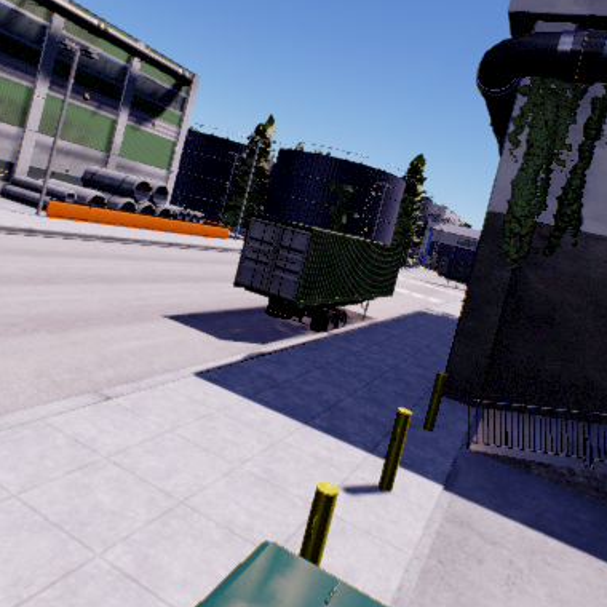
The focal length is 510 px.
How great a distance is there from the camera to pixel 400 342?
19314 mm

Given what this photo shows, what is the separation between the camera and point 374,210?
213 feet

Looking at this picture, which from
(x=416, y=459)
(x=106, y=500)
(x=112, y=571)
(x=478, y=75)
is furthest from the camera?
(x=478, y=75)

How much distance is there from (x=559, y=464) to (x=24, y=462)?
886 cm

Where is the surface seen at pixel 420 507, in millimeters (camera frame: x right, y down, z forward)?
(1667, 2811, 7776)

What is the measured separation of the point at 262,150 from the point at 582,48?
6118 cm

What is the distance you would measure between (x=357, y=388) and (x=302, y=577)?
8507mm

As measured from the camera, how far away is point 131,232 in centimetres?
3273

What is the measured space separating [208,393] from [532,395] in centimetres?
829

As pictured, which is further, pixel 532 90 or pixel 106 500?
pixel 532 90

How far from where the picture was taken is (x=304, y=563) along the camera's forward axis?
4.17 metres

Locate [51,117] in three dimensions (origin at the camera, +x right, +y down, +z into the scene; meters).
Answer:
(-18.98, -14.11, 36.88)

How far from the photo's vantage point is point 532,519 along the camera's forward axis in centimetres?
839

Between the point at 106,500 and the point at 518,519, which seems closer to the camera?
the point at 106,500

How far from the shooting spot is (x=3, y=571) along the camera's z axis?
480 cm

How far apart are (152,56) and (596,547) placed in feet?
146

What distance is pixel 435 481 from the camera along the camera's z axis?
8.70 meters

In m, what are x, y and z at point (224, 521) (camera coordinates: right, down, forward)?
(-0.90, 2.42, 6.27)

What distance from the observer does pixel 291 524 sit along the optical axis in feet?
21.5

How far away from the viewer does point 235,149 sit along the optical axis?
7244 centimetres

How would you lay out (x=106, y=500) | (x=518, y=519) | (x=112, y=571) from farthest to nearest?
(x=518, y=519)
(x=106, y=500)
(x=112, y=571)

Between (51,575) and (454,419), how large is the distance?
9.12m

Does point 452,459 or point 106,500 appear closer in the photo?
point 106,500
